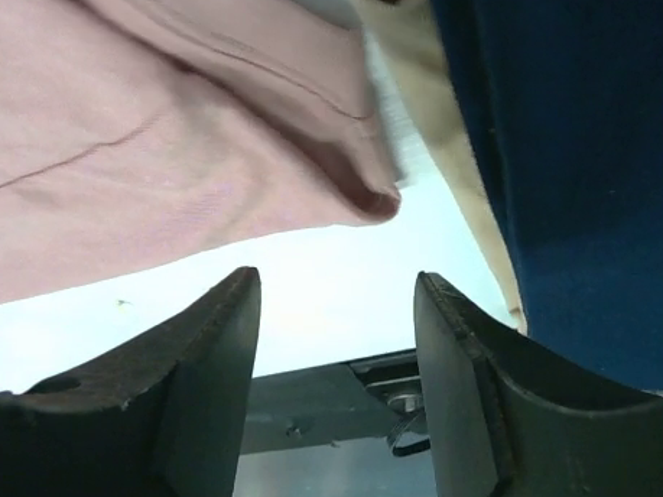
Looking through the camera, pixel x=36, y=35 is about 5.7 inches away.
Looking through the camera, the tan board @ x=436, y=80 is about 5.6 inches away.
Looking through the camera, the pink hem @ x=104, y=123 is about 6.7 inches away.
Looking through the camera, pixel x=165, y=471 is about 2.9 inches away.
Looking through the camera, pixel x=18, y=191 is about 7.9 inches away.
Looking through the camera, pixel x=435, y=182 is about 7.4 inches away.
